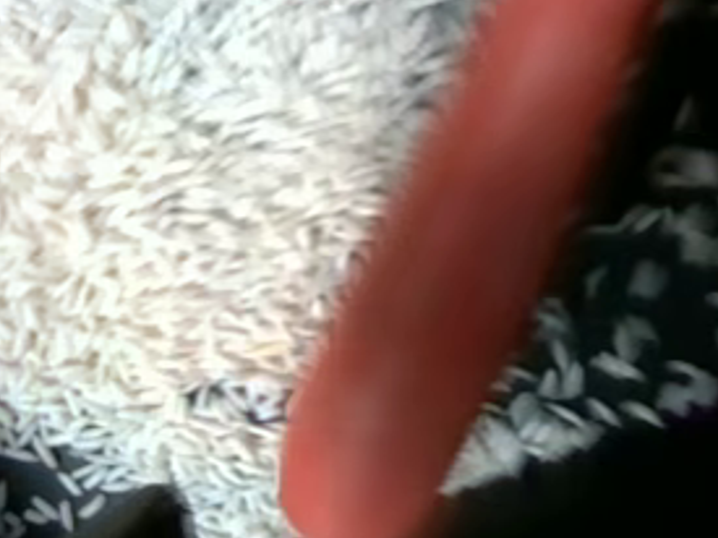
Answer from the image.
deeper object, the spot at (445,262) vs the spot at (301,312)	The spot at (301,312).
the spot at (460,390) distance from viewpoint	12.0 cm.
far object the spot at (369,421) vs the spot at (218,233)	The spot at (218,233).
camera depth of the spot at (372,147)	14.4 cm.
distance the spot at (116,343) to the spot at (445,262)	7.4 cm.
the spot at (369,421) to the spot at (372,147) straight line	4.7 cm.
